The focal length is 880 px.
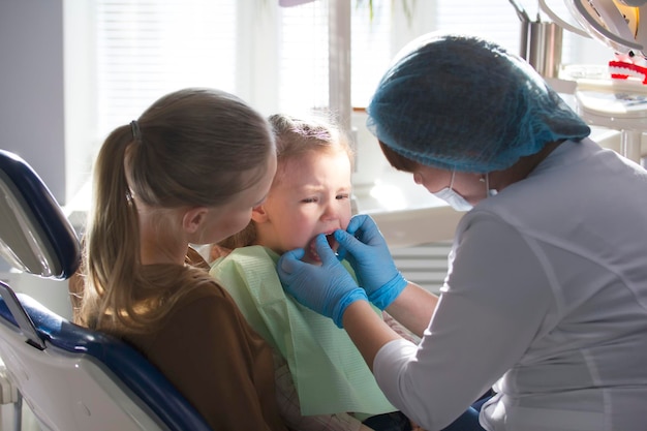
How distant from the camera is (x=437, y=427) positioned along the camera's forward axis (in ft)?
4.15

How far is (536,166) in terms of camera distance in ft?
4.23

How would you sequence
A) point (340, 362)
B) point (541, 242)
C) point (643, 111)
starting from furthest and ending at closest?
1. point (643, 111)
2. point (340, 362)
3. point (541, 242)

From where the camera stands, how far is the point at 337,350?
1606 millimetres

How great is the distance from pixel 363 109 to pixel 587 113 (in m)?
1.17

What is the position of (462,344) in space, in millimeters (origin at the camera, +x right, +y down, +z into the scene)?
(190, 176, 1198)

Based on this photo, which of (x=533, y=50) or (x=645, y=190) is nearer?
(x=645, y=190)

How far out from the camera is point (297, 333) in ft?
5.12

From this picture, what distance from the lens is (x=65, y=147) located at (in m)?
2.78

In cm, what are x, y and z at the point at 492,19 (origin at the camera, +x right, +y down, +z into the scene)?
(64, -75, 334)

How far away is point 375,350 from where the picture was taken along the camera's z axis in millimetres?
1352

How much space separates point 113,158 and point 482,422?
72 cm

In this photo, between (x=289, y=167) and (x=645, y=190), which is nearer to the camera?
(x=645, y=190)

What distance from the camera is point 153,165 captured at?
131cm

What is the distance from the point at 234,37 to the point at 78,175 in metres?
0.75

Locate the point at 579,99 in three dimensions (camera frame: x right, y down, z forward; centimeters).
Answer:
(62, -28, 214)

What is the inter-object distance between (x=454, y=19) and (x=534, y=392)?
90.9 inches

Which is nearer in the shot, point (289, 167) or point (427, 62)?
point (427, 62)

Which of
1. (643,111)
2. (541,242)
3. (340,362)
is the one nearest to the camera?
(541,242)

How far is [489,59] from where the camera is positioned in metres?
1.22

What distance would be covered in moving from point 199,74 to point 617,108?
1.64 metres

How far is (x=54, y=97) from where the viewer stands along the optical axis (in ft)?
9.03

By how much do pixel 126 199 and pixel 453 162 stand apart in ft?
1.63
